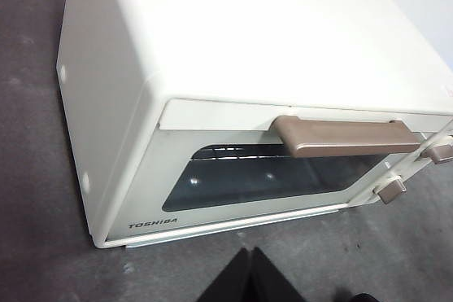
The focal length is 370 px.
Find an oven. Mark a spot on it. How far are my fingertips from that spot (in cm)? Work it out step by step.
Where the fingertips would meet: pixel (254, 257), depth ≈ 12.3 cm
Oven: pixel (261, 95), depth ≈ 21.2 cm
Ahead = object depth - fingertip depth = 21.2 - 12.3 = 8.9 cm
Right of the fingertips ≈ 0.5 cm
Down from the fingertips ≈ -7.2 cm
Straight-line distance = sqrt(ahead^2 + right^2 + down^2) = sqrt(8.9^2 + 0.5^2 + (-7.2)^2) = 11.5 cm
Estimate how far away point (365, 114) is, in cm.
27.2
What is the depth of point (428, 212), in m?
0.607
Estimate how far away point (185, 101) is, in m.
0.189
